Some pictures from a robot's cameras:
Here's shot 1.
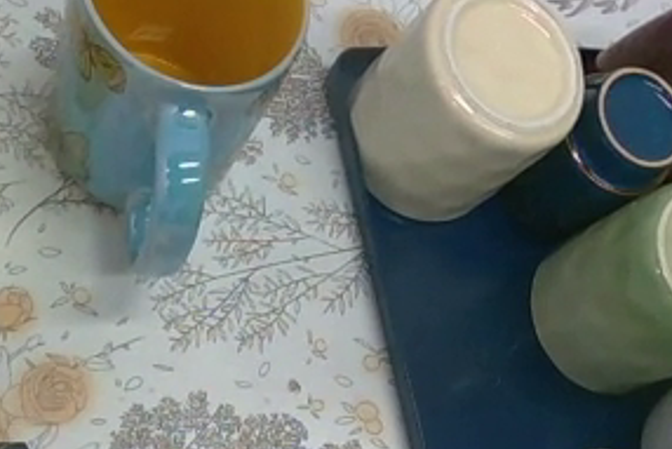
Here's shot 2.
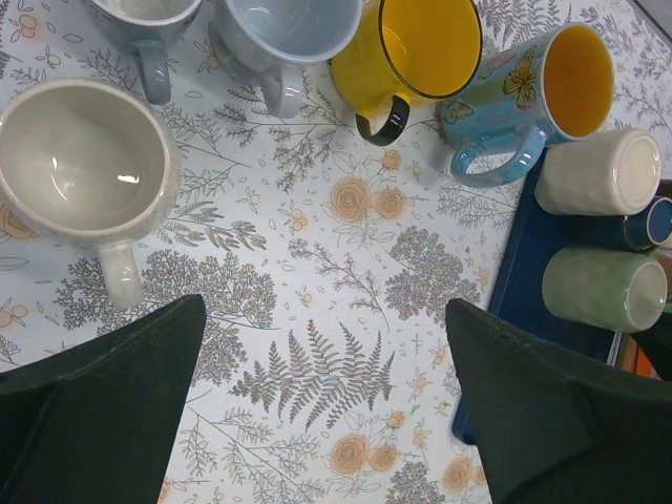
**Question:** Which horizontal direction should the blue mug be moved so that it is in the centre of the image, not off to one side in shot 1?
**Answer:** right

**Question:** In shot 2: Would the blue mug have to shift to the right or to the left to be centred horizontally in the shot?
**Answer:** left

